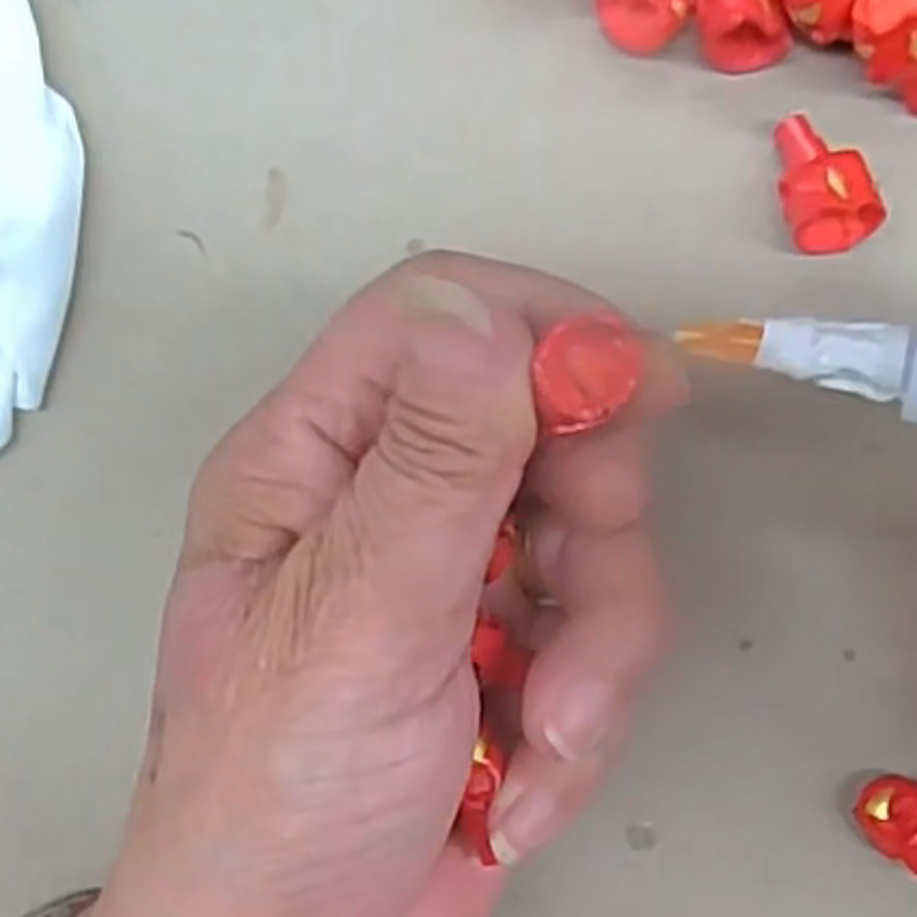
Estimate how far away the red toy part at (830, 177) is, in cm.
23.3
